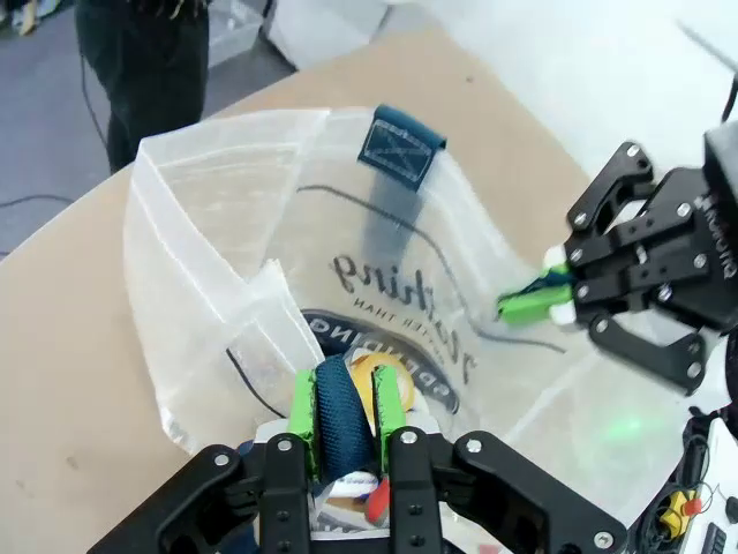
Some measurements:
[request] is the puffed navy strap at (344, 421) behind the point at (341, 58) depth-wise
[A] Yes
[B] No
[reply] B
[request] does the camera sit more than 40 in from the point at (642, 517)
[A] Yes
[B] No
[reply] B
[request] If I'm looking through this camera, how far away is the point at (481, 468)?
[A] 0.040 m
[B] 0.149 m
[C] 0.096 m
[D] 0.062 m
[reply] C
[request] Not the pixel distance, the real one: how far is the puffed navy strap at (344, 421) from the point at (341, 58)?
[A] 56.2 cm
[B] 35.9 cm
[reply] A
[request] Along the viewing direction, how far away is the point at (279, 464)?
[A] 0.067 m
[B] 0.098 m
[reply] B
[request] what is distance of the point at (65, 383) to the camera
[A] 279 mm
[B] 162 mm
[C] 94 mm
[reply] A
